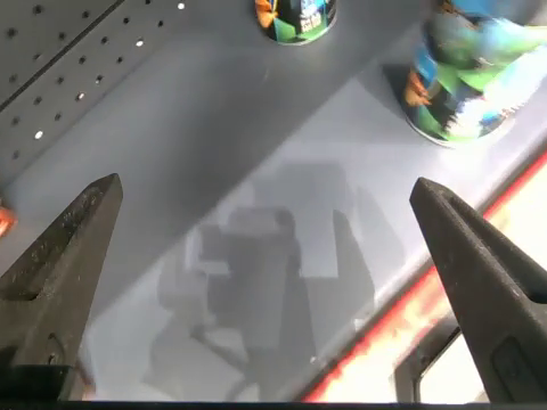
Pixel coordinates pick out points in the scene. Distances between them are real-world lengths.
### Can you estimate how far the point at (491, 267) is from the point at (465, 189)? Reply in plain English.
The distance from the point at (465, 189) to the point at (491, 267) is 6.6 in.

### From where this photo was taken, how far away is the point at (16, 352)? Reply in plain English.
From the look of it, the point at (16, 352) is 2.4 in from the camera.

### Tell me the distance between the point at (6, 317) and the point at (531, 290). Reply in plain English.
The straight-line distance between the point at (6, 317) and the point at (531, 290) is 4.3 in.

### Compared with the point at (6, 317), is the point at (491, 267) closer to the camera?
no

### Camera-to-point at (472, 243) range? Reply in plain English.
The picture puts the point at (472, 243) at a depth of 3.9 in.

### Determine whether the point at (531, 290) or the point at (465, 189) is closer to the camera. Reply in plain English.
From the camera's viewpoint, the closer of the point at (531, 290) and the point at (465, 189) is the point at (531, 290).

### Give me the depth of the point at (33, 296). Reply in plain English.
The z-distance from the camera to the point at (33, 296) is 2.9 in.

